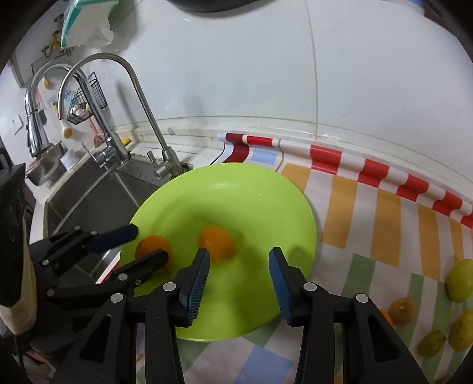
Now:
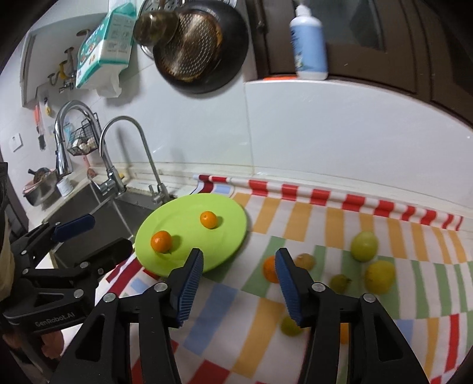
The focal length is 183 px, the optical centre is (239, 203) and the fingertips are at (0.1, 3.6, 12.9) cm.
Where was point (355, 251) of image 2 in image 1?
[454, 288]
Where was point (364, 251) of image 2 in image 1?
[465, 291]
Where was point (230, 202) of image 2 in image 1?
[277, 179]
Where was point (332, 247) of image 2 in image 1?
[429, 278]
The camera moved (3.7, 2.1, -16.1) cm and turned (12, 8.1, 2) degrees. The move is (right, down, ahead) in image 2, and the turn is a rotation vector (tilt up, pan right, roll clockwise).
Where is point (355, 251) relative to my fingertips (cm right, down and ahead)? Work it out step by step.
Same point in image 1: (454, 288)
Lens distortion: too large to triangulate
Estimated depth ≈ 23.5 cm
Right of the camera ≈ 18.0 cm
Down from the camera ≈ 7.4 cm
Offset = (right, down, depth) − fingertips = (18.0, 7.4, 23.5) − (0.1, 3.6, 12.9) = (17.9, 3.8, 10.6) cm
Between the fingers? no
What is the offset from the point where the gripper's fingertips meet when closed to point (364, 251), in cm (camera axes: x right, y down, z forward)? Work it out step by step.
Same point in image 1: (465, 291)
Lens distortion: too large to triangulate
Estimated depth ≈ 22.2 cm
Right of the camera ≈ 18.9 cm
Down from the camera ≈ 7.3 cm
Offset = (right, down, depth) − fingertips = (18.9, 7.3, 22.2) − (0.1, 3.6, 12.9) = (18.8, 3.7, 9.3) cm
Between the fingers? no
